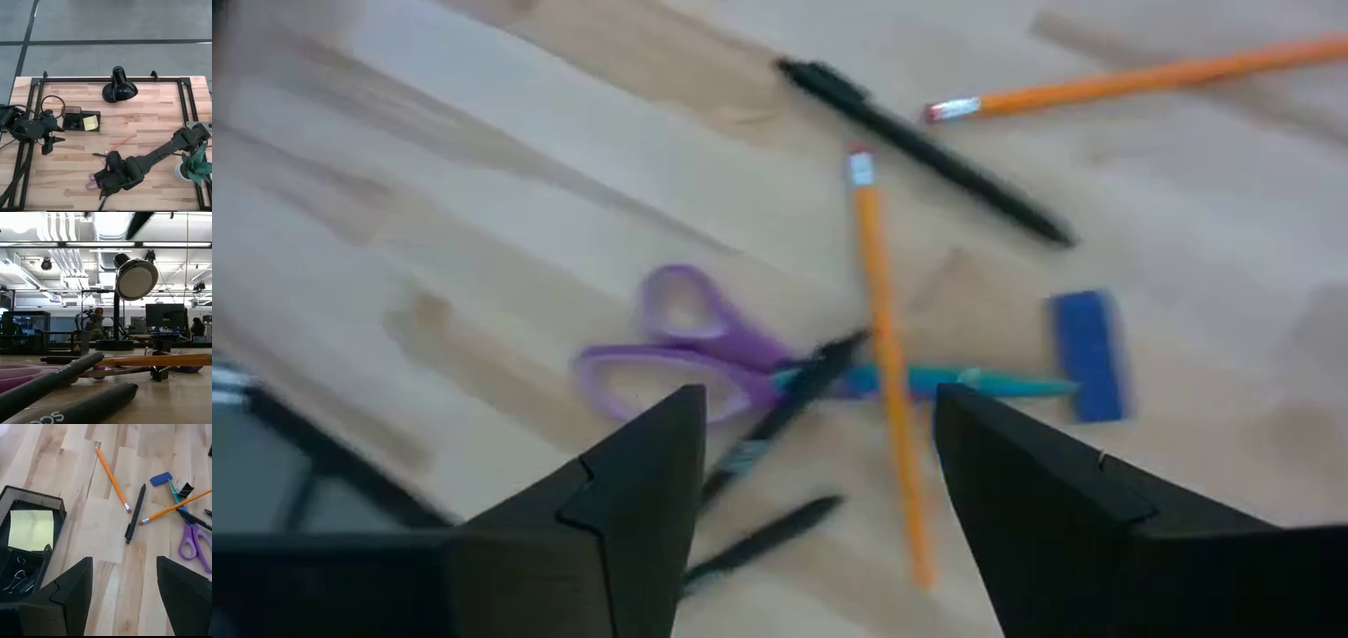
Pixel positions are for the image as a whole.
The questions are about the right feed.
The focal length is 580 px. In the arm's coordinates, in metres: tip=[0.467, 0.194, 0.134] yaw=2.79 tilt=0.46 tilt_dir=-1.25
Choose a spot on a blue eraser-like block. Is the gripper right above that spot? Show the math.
Blue eraser-like block: at (1085, 355)
Where the gripper would land: (897, 360)
Offset right in the image ~ 0.070 m
Offset up in the image ~ 0.003 m
Image right, in the arm's axes = (cos(yaw), sin(yaw)) = (cos(2.79), sin(2.79)) = (-0.939, 0.344)
Image up, in the arm's axes = (-sin(yaw), cos(yaw)) = (-0.344, -0.939)
Move = offset right * image right + offset up * image up = 0.070 * (-0.939, 0.344) + 0.003 * (-0.344, -0.939) = (-0.067, 0.021) m
Target = tip + move = (0.467, 0.194) + (-0.067, 0.021) = (0.400, 0.215) m
Distance to move = sqrt((-0.067)**2 + 0.021**2) = 0.070 m
Lined up (within 0.02 m)? 0.070 >= 0.02, so no
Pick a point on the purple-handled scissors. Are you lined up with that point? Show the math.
Purple-handled scissors: at (678, 360)
Where the gripper would land: (897, 360)
Offset right in the image ~ -0.099 m
Offset up in the image ~ -0.003 m
Image right, in the arm's axes = (cos(yaw), sin(yaw)) = (cos(2.79), sin(2.79)) = (-0.939, 0.344)
Image up, in the arm's axes = (-sin(yaw), cos(yaw)) = (-0.344, -0.939)
Move = offset right * image right + offset up * image up = -0.099 * (-0.939, 0.344) + (-0.003) * (-0.344, -0.939) = (0.094, -0.031) m
Target = tip + move = (0.467, 0.194) + (0.094, -0.031) = (0.561, 0.163) m
Distance to move = sqrt(0.094**2 + (-0.031)**2) = 0.099 m
Lined up (within 0.02 m)? 0.099 >= 0.02, so no
